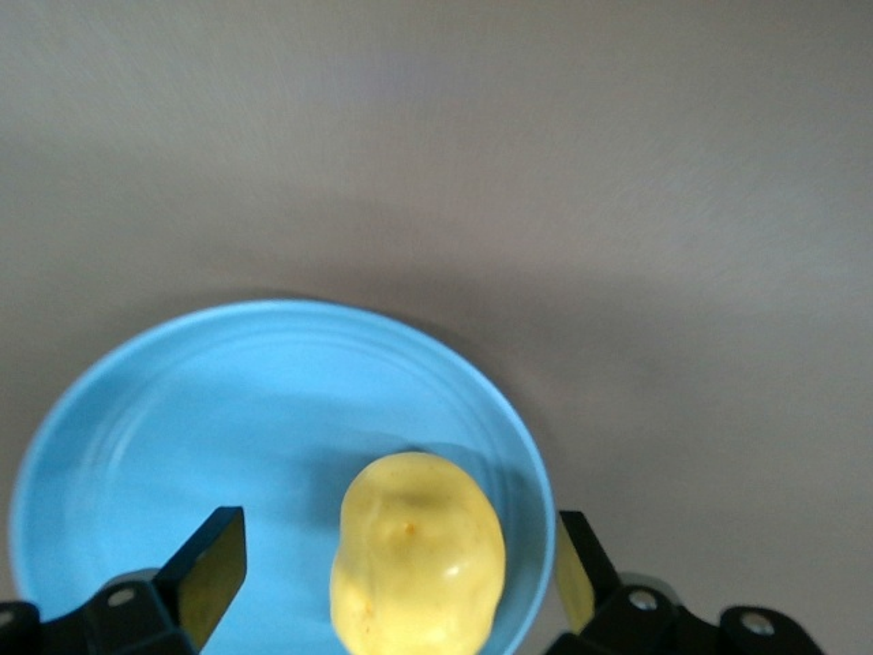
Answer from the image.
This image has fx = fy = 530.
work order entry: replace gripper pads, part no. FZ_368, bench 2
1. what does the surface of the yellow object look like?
it looks smooth and a bit shiny, with a few small darker spots.
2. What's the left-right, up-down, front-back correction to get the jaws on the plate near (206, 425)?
left 3.0 inches, up 0.8 inches, forward 1.5 inches
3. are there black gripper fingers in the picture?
yes, there are
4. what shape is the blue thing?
it's round, like a circle.
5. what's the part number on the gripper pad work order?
the part number is FZ_368.
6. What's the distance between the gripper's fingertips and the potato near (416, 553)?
0.5 inches
